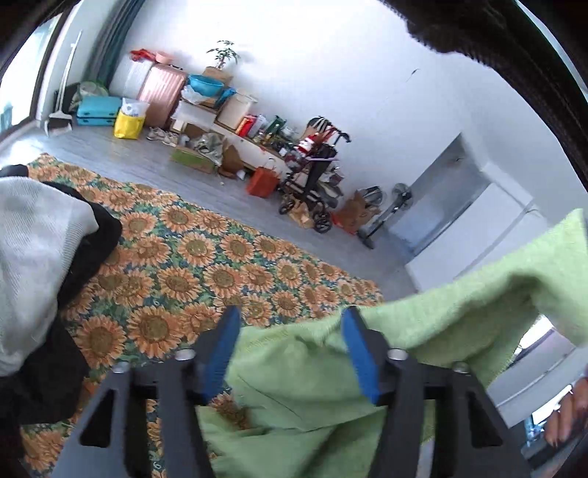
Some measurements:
the point at (377,97) minus the point at (149,222) depth ... 1.60 m.
the point at (441,181) minus the point at (210,397) depth ... 3.25 m.
the point at (438,113) minus the point at (197,210) depth ... 1.60 m.
